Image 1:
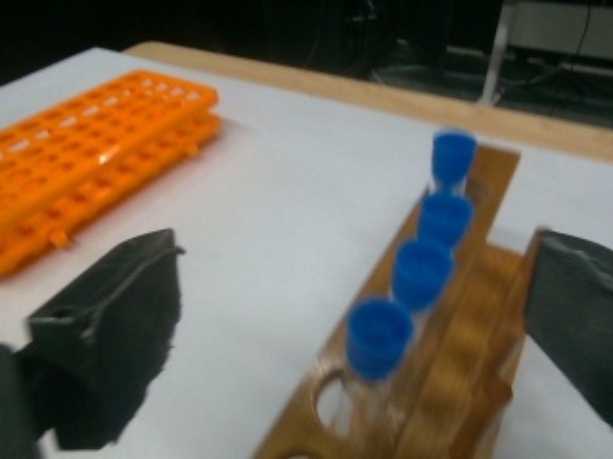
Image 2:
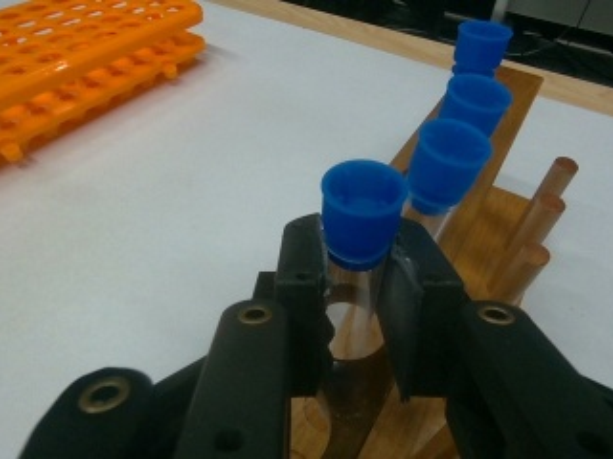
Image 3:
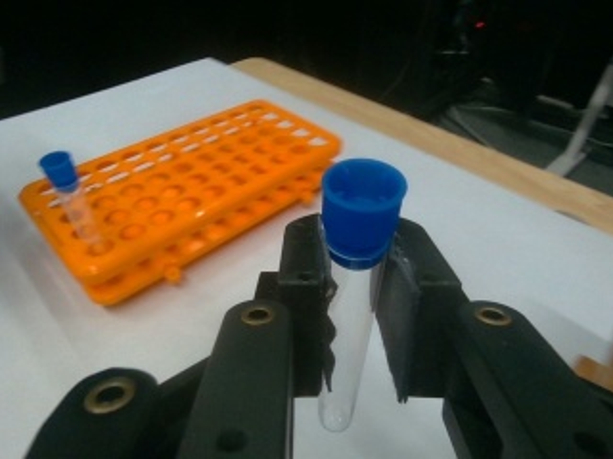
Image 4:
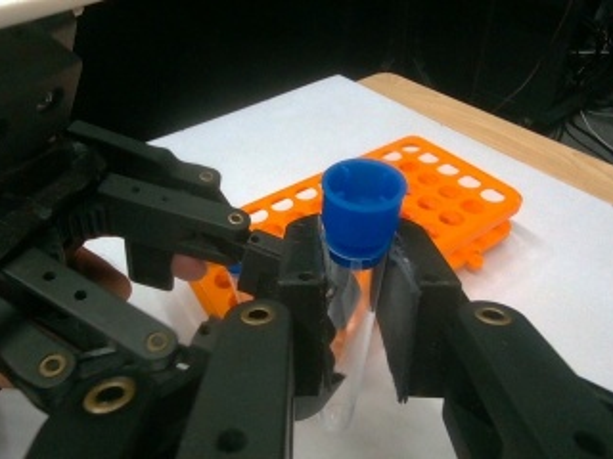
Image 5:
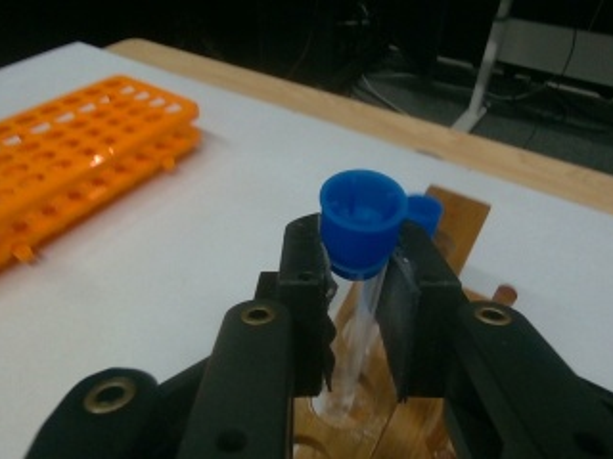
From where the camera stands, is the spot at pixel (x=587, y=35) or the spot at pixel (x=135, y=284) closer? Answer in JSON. {"value": "spot at pixel (x=135, y=284)"}
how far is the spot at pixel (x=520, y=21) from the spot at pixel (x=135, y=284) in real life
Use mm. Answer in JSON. {"value_mm": 1597}
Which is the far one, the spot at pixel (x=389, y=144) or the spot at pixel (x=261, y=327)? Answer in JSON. {"value": "spot at pixel (x=389, y=144)"}
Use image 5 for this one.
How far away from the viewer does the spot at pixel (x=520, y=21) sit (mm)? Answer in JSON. {"value_mm": 1412}
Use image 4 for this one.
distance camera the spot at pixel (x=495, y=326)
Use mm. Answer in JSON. {"value_mm": 66}
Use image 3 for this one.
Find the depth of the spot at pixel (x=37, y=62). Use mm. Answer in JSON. {"value_mm": 938}
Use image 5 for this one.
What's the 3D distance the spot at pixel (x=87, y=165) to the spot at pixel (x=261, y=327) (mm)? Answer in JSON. {"value_mm": 304}
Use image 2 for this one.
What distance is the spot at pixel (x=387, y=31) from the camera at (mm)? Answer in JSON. {"value_mm": 477}
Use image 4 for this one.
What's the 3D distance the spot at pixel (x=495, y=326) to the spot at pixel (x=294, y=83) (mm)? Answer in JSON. {"value_mm": 1336}
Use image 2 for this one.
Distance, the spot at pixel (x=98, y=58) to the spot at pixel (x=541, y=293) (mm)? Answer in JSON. {"value_mm": 318}
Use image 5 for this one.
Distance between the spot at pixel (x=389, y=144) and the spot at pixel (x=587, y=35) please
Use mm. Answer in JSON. {"value_mm": 1344}
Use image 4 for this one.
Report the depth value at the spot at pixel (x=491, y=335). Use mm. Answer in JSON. {"value_mm": 64}
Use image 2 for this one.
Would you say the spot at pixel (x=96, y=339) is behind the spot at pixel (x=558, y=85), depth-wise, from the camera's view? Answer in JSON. {"value": false}
